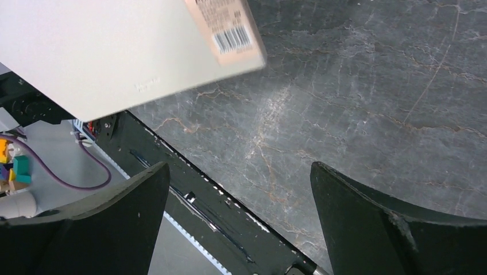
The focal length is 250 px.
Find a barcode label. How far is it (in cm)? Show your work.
Position in the image: (232, 40)
Edges: (216, 45), (248, 34)
Size in the image = √((248 − 216)² + (45 − 34)²) = 34 px
Real size ≈ 2.8 cm
Depth = focal length × real size / size in the image = 250 × 2.8 / 34 = 20.6 cm
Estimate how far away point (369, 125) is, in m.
0.280
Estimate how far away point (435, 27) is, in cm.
24.0
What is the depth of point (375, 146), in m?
0.280
